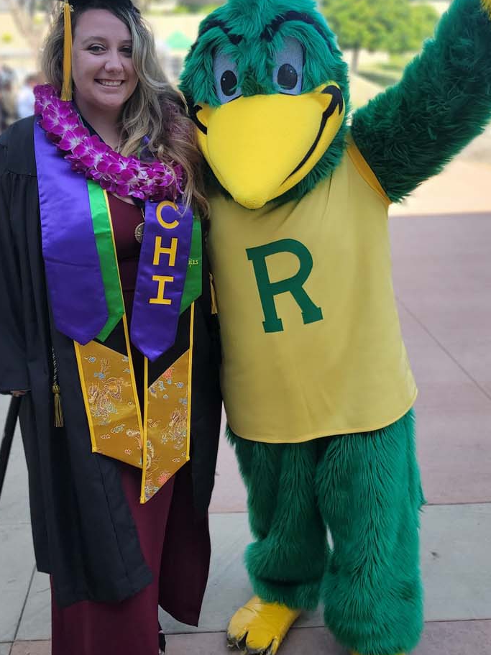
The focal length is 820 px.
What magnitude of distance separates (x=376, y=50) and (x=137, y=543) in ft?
120

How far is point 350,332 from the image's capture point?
7.05 feet

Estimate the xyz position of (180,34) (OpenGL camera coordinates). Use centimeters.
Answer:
(-223, 1011, -2784)

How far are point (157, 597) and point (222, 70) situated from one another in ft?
4.65

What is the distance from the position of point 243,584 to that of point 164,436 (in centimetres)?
91

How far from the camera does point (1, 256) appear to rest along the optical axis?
77.2 inches

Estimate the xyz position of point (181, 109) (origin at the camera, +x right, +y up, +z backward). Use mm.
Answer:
(-170, 578, -2150)

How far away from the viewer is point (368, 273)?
213 centimetres

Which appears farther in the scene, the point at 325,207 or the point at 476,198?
the point at 476,198

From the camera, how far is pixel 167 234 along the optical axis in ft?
6.42

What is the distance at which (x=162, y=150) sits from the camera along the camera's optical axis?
6.60 feet

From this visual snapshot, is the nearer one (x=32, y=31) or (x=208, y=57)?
(x=208, y=57)

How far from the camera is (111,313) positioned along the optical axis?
199 cm

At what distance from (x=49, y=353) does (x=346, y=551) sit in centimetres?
95

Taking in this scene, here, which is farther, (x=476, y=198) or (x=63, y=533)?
(x=476, y=198)

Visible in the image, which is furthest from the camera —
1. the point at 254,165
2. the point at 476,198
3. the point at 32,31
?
the point at 32,31

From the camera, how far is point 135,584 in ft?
6.88

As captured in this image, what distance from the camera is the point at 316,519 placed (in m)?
2.42

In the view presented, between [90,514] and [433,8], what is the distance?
4904 cm

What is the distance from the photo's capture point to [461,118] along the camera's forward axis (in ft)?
6.54

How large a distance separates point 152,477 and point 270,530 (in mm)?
518

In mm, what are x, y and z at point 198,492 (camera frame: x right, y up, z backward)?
(-131, -449, -2284)

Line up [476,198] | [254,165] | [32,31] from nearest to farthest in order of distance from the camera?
[254,165] < [476,198] < [32,31]
